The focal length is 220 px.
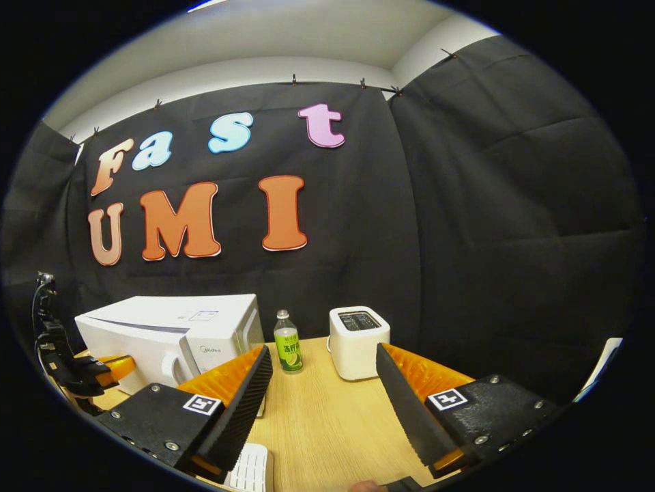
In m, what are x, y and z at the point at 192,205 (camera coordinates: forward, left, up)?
(0.672, 0.490, 0.171)

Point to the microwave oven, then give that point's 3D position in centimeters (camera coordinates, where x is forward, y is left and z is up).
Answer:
(174,338), at (23.4, 22.3, -15.2)

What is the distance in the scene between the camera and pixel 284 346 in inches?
17.62

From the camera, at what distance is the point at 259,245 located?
0.73m

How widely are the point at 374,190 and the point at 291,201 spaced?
1.091 ft

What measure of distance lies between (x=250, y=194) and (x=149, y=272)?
52.7cm

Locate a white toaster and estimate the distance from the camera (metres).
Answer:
[358, 342], 0.397 metres

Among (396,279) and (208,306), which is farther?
(396,279)

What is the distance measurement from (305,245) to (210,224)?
1.155 feet

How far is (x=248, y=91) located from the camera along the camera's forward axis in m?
0.74

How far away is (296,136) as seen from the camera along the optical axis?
0.78 metres

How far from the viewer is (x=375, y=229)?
32.57 inches

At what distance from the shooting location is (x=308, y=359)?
0.53m

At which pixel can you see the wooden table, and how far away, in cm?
[324, 417], 28.9 cm

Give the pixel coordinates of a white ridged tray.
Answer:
(250, 468)

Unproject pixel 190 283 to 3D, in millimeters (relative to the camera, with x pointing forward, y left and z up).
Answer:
(660, 491, -152)

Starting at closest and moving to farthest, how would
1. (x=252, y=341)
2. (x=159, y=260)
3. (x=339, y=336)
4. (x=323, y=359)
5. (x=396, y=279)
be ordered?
(x=252, y=341) → (x=339, y=336) → (x=323, y=359) → (x=159, y=260) → (x=396, y=279)

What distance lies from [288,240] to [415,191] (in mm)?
593

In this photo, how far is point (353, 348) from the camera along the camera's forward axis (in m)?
0.40

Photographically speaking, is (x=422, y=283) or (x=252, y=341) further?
(x=422, y=283)

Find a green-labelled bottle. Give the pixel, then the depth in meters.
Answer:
[288,350], 0.449 meters

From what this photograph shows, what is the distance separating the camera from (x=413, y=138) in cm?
85.1
